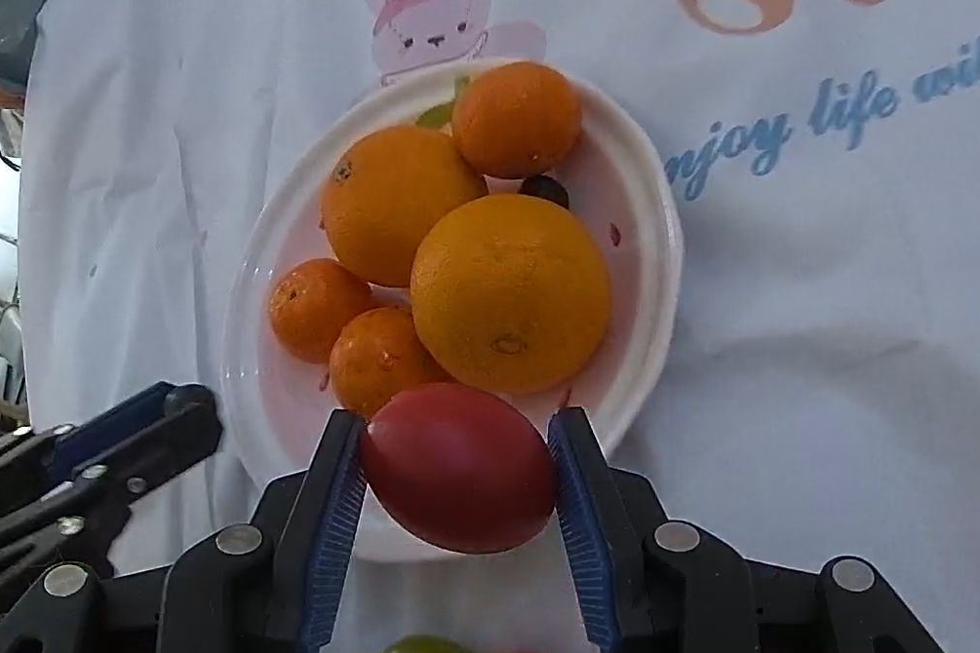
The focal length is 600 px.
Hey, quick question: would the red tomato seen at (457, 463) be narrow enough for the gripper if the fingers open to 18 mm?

no

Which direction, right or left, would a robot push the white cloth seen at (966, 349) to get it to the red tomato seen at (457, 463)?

left

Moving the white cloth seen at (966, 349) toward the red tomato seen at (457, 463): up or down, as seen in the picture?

down

